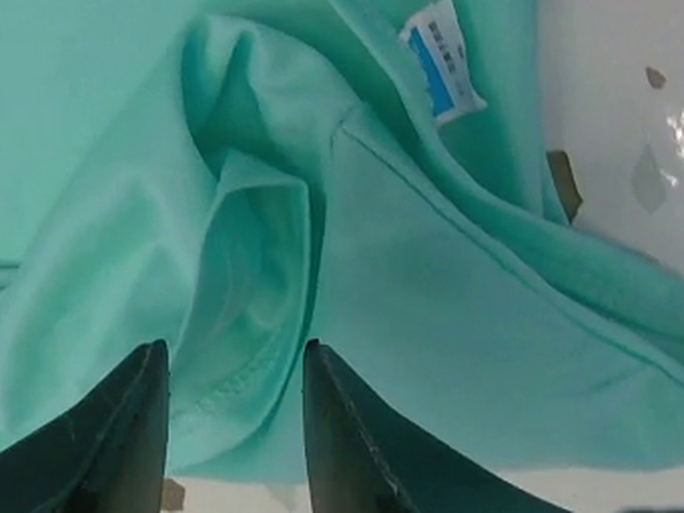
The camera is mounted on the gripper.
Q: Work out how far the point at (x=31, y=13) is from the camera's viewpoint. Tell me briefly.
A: 8 in from the camera.
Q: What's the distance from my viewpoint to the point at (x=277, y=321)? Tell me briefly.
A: Its depth is about 8 in.
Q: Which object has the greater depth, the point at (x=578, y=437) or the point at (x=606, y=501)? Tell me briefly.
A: I think the point at (x=606, y=501).
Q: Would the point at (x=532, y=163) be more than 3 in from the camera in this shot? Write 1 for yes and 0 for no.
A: 1
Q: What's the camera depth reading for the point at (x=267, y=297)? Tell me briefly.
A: I'd say 8 in.
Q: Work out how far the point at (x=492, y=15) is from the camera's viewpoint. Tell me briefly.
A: It's 7 in away.
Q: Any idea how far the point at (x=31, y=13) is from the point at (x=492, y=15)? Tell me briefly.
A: roughly 5 in
